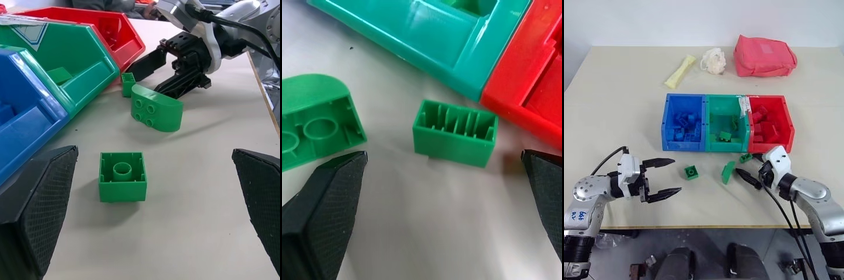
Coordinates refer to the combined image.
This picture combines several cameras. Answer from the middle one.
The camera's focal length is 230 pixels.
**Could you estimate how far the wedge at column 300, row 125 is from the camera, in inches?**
3.6

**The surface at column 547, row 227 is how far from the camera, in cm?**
8.0

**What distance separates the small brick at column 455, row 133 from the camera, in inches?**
3.6

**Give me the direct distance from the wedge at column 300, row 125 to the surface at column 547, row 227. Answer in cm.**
9.9

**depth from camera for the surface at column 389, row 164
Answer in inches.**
4.0

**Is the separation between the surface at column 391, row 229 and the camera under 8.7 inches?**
yes

